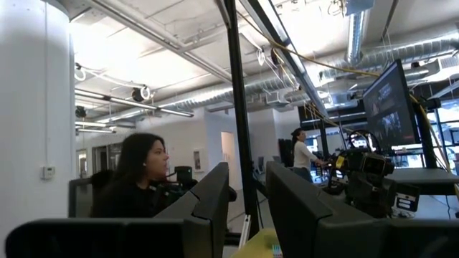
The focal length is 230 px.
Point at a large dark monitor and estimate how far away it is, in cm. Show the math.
Location: (388, 104)
Edge pixels: (380, 76), (397, 145)
Apparent span = √((397 − 380)² + (145 − 76)²) = 71 px
Physical span ≈ 36.6 cm
Depth = focal length × physical span / apparent span = 230 × 36.6 / 71 = 118.6 cm
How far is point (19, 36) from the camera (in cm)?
196.4
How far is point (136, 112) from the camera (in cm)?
538.8
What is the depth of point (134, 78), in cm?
436.4
